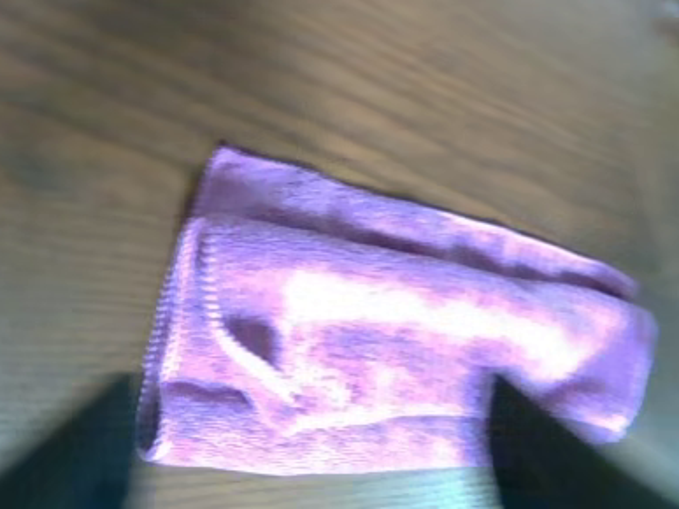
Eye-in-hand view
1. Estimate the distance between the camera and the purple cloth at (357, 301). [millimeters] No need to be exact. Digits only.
227
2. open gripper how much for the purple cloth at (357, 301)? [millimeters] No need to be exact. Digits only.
120
